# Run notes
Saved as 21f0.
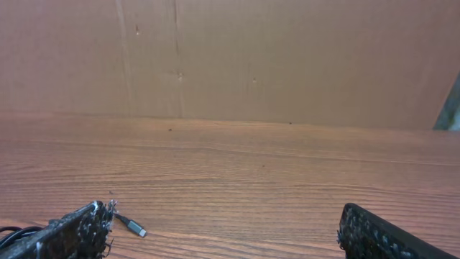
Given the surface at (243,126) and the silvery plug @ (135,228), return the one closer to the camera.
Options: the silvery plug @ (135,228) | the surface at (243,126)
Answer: the silvery plug @ (135,228)
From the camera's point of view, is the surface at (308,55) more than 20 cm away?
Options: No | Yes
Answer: Yes
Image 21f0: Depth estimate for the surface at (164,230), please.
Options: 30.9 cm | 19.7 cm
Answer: 30.9 cm
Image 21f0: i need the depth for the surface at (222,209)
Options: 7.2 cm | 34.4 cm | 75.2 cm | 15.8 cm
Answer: 34.4 cm
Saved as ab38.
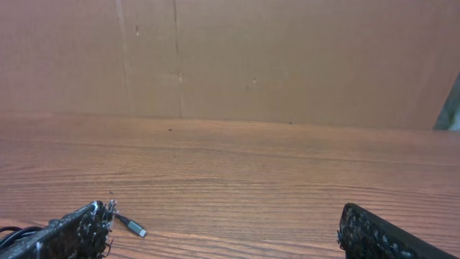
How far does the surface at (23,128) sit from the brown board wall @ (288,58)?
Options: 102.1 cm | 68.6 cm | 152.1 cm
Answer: 68.6 cm
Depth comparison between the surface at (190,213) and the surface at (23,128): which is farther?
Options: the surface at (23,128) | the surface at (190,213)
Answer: the surface at (23,128)
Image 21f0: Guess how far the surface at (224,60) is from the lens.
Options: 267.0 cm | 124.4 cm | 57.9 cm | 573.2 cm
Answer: 57.9 cm
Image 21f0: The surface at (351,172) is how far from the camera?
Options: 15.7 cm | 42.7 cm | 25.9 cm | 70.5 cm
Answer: 42.7 cm
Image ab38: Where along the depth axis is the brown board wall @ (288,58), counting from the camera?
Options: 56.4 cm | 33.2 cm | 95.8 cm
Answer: 56.4 cm
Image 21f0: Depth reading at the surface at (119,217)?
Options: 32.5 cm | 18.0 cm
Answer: 32.5 cm
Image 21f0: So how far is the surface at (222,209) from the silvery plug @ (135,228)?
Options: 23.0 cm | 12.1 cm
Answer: 12.1 cm
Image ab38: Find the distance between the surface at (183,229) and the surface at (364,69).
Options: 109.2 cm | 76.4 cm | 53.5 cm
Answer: 53.5 cm
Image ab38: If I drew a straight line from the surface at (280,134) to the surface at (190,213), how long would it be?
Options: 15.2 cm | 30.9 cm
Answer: 30.9 cm
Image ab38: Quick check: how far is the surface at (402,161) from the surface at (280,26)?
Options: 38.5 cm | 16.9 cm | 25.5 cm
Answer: 38.5 cm
